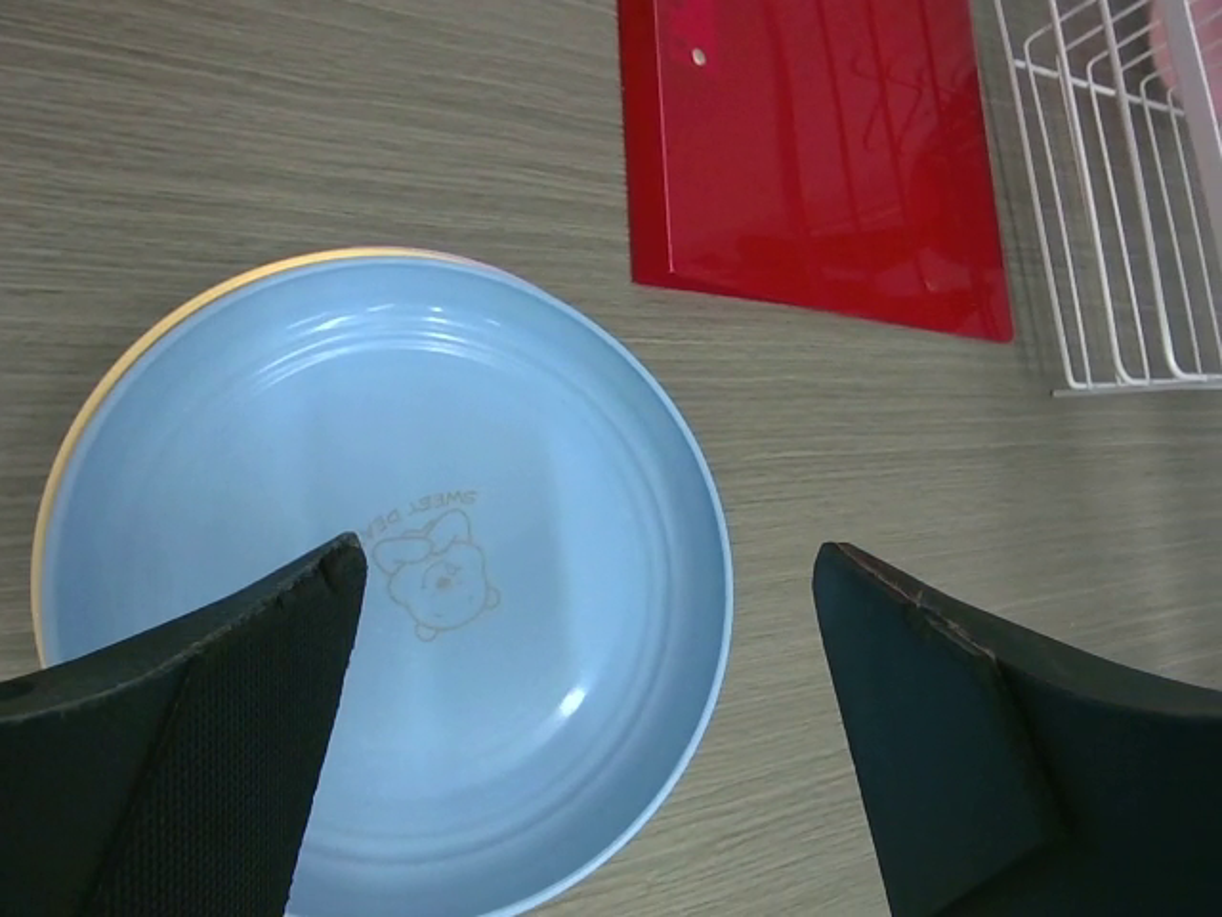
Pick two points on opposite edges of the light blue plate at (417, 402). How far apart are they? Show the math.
True span ~ 19.7 cm
Edges: (162, 326), (644, 822)
Apparent span = sqrt((644 - 162)**2 + (822 - 326)**2) = 692 px
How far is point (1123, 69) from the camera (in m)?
0.506
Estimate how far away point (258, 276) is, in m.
0.220
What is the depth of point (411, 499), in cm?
25.2
